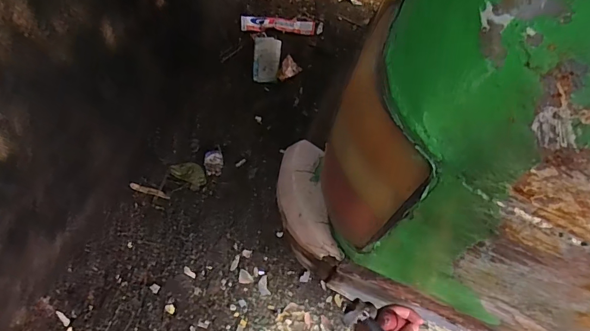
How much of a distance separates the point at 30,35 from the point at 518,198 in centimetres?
97.6

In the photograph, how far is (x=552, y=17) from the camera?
17.5 cm

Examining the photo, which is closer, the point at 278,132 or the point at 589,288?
the point at 589,288

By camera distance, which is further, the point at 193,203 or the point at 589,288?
the point at 193,203

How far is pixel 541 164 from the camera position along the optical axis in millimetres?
222

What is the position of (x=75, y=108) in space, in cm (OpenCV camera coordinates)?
(-57.8, -15.0, 109.4)

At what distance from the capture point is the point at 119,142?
128.3 cm

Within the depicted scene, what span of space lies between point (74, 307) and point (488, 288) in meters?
1.198

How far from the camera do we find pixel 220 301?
49.49 inches

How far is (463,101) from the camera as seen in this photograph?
0.752ft

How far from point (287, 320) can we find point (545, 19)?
1.196 meters

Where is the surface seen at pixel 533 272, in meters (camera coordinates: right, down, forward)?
(0.181, 0.082, 0.316)

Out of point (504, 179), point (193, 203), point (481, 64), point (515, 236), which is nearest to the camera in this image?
point (481, 64)

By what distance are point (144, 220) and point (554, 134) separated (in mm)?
1322

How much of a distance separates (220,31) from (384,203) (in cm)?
139.7

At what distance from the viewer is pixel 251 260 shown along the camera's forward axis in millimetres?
1318

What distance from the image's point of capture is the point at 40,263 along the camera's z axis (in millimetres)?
1148

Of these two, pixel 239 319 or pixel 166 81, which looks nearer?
pixel 239 319

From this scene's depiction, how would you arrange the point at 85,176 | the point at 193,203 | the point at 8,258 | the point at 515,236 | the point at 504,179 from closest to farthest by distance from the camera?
the point at 504,179 → the point at 515,236 → the point at 8,258 → the point at 85,176 → the point at 193,203

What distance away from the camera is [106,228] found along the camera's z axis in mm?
1323

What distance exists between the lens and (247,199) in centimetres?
140.6

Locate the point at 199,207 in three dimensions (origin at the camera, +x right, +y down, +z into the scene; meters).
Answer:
(-0.320, 0.139, 1.385)

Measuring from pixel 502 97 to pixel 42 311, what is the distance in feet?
4.423
